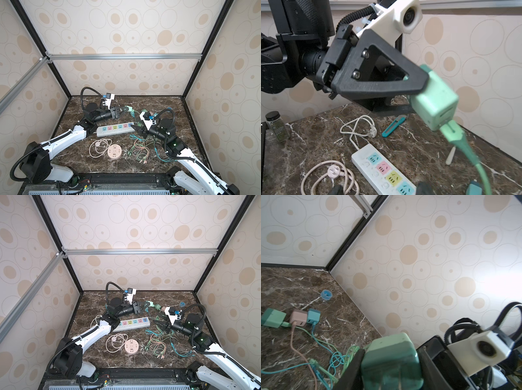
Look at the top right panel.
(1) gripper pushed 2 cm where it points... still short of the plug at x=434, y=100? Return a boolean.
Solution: True
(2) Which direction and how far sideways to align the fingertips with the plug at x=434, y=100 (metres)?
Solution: 0.043 to the right
